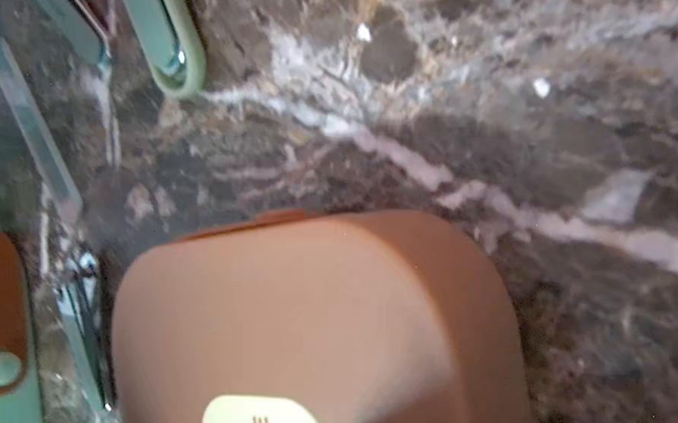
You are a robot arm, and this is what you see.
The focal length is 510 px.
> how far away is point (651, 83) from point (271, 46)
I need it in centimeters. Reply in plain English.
The distance from point (271, 46) to point (651, 83) is 9.6 cm.
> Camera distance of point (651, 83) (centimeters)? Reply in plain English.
Relative to the camera, point (651, 83) sits at a depth of 7.9 cm.
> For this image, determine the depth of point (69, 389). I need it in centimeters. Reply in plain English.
The depth of point (69, 389) is 23.7 cm.
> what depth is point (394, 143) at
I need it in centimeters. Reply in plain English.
The scene depth at point (394, 143) is 11.7 cm.
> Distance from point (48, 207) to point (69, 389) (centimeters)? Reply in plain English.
Point (69, 389) and point (48, 207) are 7.0 cm apart.
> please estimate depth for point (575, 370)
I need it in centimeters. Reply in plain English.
Along the camera's viewing axis, point (575, 370) is 9.3 cm out.
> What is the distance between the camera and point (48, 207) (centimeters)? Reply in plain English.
The camera is separated from point (48, 207) by 23.4 cm.
